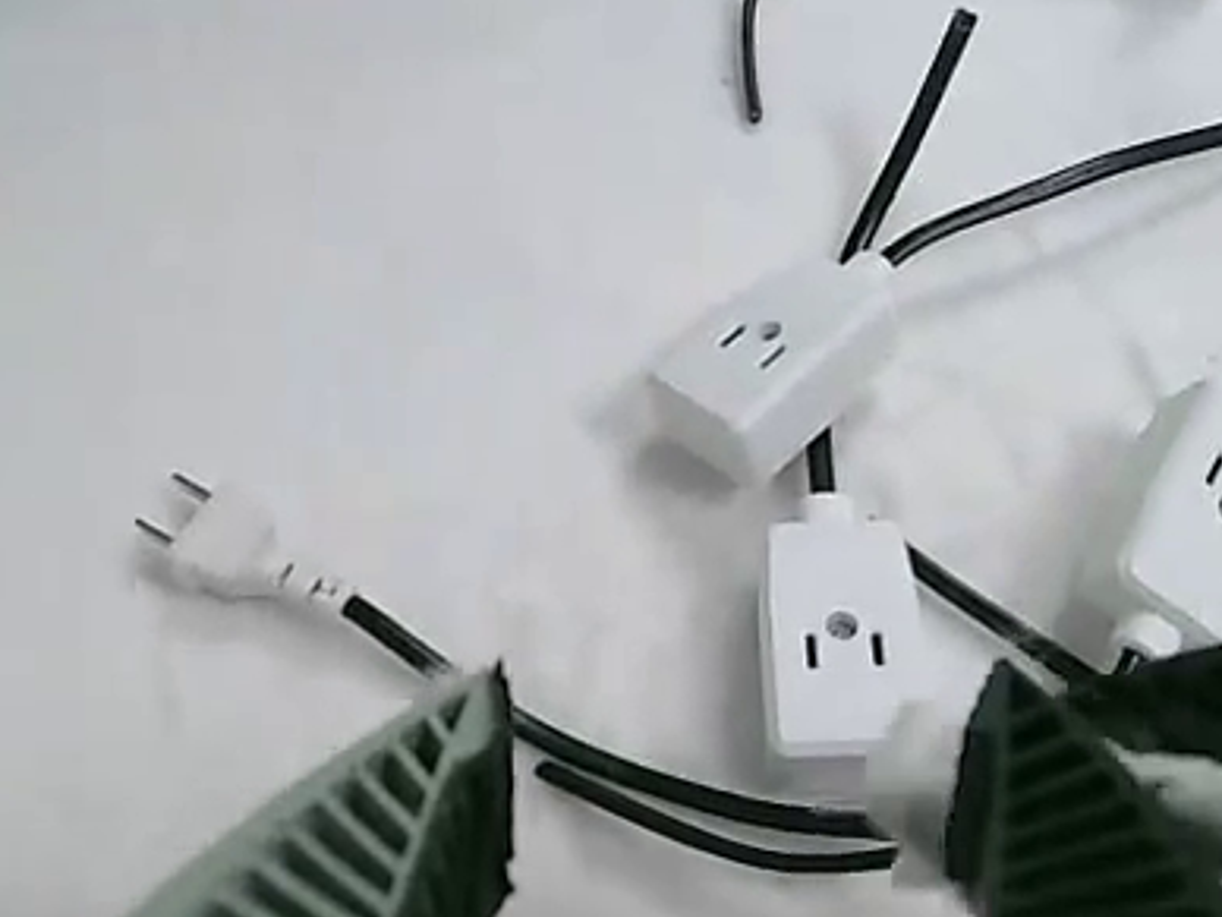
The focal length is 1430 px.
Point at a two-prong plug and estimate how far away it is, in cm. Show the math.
Pixel: (222, 556)
Opposite edges: (232, 598), (259, 501)
Apparent size = sqrt((259 - 232)^2 + (598 - 501)^2) = 101 px
True size: about 1.9 cm
Distance from the camera = focal length * true size / apparent size = 1430 * 1.9 / 101 = 26.9 cm
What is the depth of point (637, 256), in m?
0.287
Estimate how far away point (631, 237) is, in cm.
28.9
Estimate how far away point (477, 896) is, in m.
0.116
